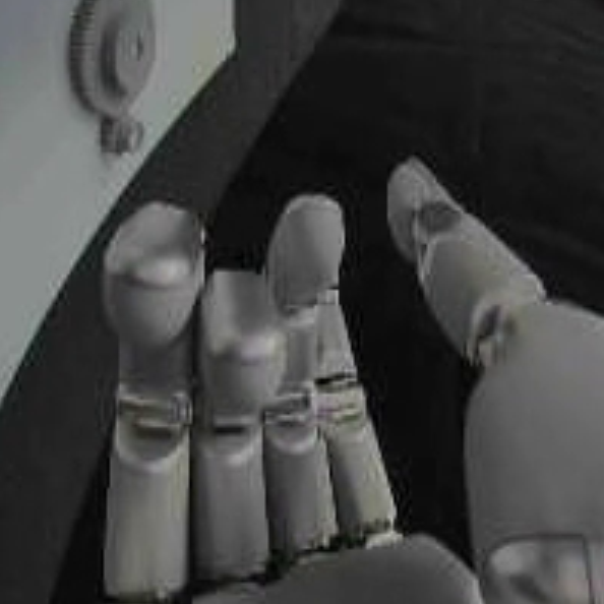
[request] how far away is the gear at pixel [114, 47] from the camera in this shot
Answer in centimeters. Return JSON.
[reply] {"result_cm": 18.7}
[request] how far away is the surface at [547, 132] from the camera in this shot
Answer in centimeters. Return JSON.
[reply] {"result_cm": 108.9}
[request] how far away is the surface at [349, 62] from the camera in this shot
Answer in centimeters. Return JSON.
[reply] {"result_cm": 114.6}
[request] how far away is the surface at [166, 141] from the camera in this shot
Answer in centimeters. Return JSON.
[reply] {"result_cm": 30.3}
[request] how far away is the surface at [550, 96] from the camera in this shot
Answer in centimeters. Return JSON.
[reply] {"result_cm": 119.3}
